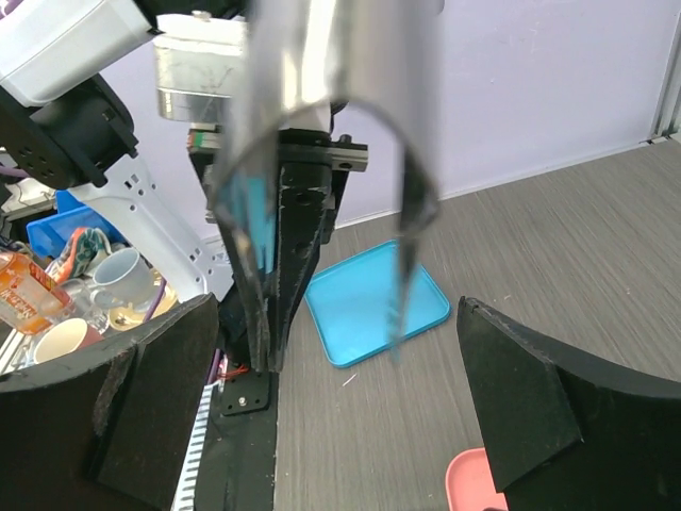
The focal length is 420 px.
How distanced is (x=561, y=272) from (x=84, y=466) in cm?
60.9

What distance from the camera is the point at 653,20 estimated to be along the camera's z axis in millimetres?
632

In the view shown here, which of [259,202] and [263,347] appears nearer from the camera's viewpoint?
[259,202]

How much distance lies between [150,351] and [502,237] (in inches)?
24.56

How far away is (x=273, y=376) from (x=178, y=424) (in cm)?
49.2

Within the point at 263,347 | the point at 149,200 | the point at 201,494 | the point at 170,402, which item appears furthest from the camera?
the point at 201,494

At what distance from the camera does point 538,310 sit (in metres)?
0.541

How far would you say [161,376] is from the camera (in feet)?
0.346

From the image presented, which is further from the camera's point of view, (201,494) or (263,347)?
(201,494)

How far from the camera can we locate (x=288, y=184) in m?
0.176

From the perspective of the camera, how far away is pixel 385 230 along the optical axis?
73.8cm

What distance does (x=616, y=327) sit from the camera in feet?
1.626

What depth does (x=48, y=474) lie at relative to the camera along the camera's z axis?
0.068 meters

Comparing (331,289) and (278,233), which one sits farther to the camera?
(331,289)

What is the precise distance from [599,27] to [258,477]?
80.2 centimetres

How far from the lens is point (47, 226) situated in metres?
0.899

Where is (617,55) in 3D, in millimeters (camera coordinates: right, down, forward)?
(444, -321, 664)

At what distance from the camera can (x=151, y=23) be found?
0.776 feet

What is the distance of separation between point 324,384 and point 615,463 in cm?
51.2

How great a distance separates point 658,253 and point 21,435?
67.7 centimetres

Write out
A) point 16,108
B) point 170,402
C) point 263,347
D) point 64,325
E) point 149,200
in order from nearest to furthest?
point 170,402, point 263,347, point 16,108, point 149,200, point 64,325

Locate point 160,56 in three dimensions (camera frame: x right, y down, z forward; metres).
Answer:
(-0.053, -0.057, 0.120)

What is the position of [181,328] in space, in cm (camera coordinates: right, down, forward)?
(-4.6, 2.1, 11.8)
